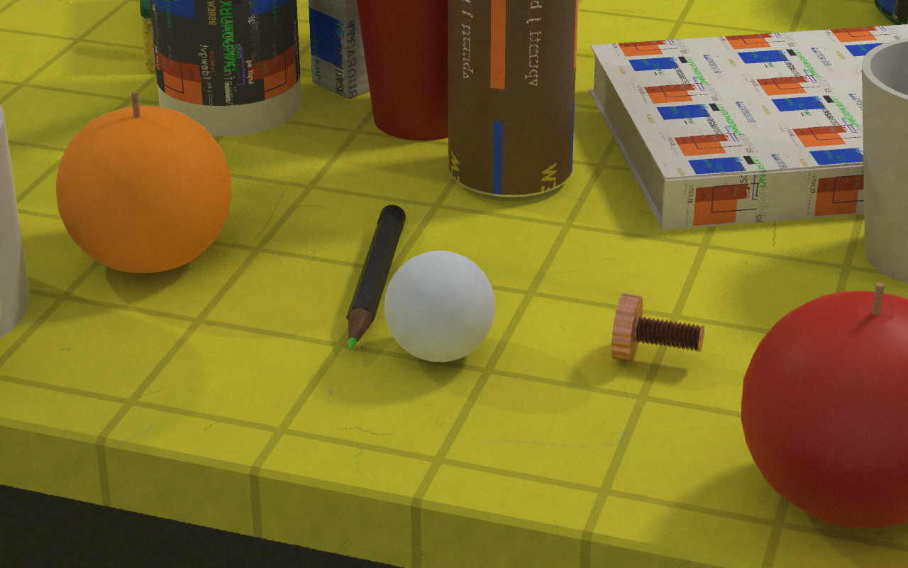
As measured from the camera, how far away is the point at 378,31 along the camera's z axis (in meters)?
0.79

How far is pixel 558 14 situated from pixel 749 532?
24.4 centimetres

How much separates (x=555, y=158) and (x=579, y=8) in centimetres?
21.1

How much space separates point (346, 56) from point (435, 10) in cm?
7.8

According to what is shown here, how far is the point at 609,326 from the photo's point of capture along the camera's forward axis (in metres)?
0.68

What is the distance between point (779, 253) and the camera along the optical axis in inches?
28.45

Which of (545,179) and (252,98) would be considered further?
(252,98)

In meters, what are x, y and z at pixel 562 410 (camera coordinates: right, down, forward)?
(0.038, 0.044, 0.628)

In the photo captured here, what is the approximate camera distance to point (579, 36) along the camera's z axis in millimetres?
912

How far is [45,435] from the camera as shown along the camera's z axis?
62.1cm

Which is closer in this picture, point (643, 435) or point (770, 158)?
point (643, 435)

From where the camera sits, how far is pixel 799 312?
56.2 centimetres

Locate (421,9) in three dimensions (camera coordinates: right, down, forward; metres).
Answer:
(-0.014, -0.117, 0.771)

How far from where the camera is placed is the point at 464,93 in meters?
0.74

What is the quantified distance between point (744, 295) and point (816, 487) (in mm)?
161

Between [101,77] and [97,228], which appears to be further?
[101,77]

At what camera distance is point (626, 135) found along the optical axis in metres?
0.80

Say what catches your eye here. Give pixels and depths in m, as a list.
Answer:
- pencil [374, 272]: 0.690 m
- bolt [648, 330]: 0.647 m
